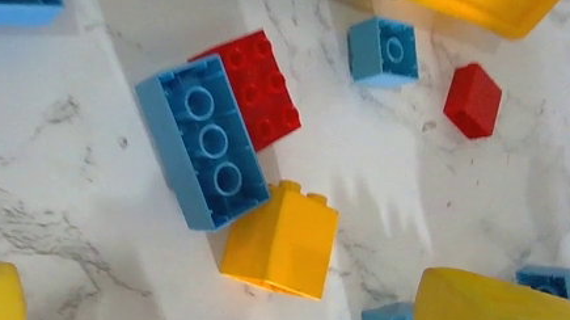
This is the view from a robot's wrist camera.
**Reading the photo row by row from the bottom, which of the blue oblong lego near column 188, row 102 or the yellow lego near column 278, row 249 would you reach first? Format: JSON**
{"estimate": "the yellow lego"}

**Which way, right or left in the camera view, would the blue oblong lego near column 188, row 102 need to slide to close the horizontal gap with the yellow lego near column 278, row 249? Format: JSON**
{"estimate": "right"}

**In the camera image, the blue oblong lego near column 188, row 102 is present on which side of the yellow lego near column 278, row 249: right or left? Format: JSON**
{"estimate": "left"}

